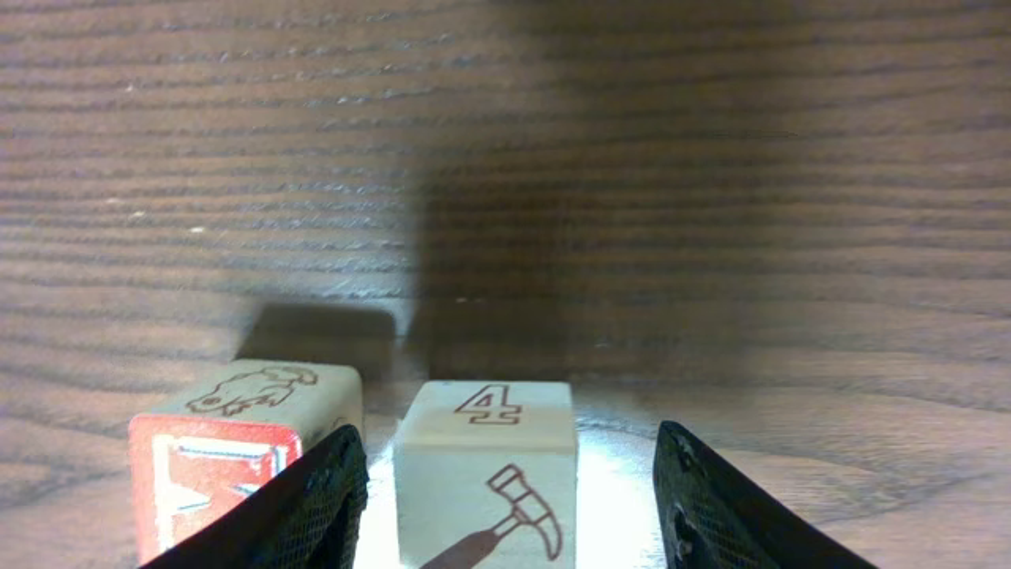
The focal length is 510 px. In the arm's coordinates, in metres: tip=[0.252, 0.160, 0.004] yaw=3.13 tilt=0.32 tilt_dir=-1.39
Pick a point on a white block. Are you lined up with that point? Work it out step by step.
White block: at (485, 435)
Spot straight below the gripper: (499, 470)
Gap right in the image ≈ -0.001 m
Gap up in the image ≈ 0.011 m
Image right, in the arm's axes = (cos(yaw), sin(yaw)) = (cos(3.13), sin(3.13)) = (-1.000, 0.012)
Image up, in the arm's axes = (-sin(yaw), cos(yaw)) = (-0.012, -1.000)
Move = gap right · image right + gap up · image up = -0.001 · (-1.000, 0.012) + 0.011 · (-0.012, -1.000) = (0.001, -0.011) m
New position = tip + move = (0.252, 0.160) + (0.001, -0.011) = (0.253, 0.149) m
Distance to move = √(0.001² + (-0.011)²) = 0.011 m
Lined up (within 0.02 m)? 0.011 < 0.02, so yes
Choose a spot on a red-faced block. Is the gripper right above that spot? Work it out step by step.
Red-faced block: at (215, 441)
Spot straight below the gripper: (499, 470)
Gap right in the image ≈ -0.045 m
Gap up in the image ≈ 0.009 m
Image right, in the arm's axes = (cos(yaw), sin(yaw)) = (cos(3.13), sin(3.13)) = (-1.000, 0.012)
Image up, in the arm's axes = (-sin(yaw), cos(yaw)) = (-0.012, -1.000)
Move = gap right · image right + gap up · image up = -0.045 · (-1.000, 0.012) + 0.009 · (-0.012, -1.000) = (0.045, -0.010) m
New position = tip + move = (0.252, 0.160) + (0.045, -0.010) = (0.297, 0.150) m
Distance to move = √(0.045² + (-0.010)²) = 0.046 m
Lined up (within 0.02 m)? 0.046 ≥ 0.02, so no
